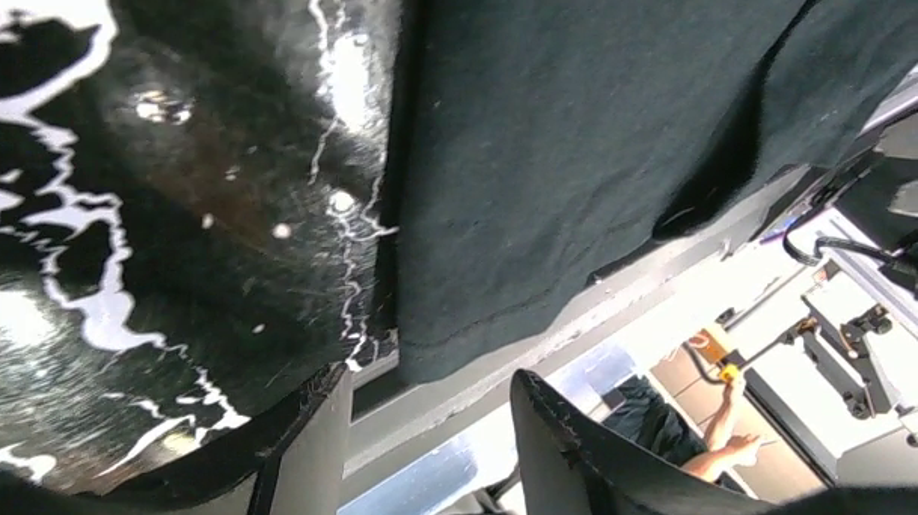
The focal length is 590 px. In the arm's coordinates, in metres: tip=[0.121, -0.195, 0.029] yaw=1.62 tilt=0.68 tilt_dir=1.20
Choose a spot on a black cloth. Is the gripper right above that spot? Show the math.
Black cloth: at (621, 83)
Going straight down, the gripper lands at: (401, 338)
Error right in the picture ≈ 0.059 m
Error up in the picture ≈ 0.053 m
Picture right, in the arm's axes = (cos(yaw), sin(yaw)) = (cos(1.62), sin(1.62)) = (-0.049, 0.999)
Picture up, in the arm's axes = (-sin(yaw), cos(yaw)) = (-0.999, -0.049)
Move = error right × picture right + error up × picture up = 0.059 × (-0.049, 0.999) + 0.053 × (-0.999, -0.049) = (-0.056, 0.056) m
Goal = tip + move = (0.121, -0.195) + (-0.056, 0.056) = (0.065, -0.139) m
Distance to move = √((-0.056)² + 0.056²) = 0.079 m
Lined up (within 0.02 m)? 0.079 ≥ 0.02, so no
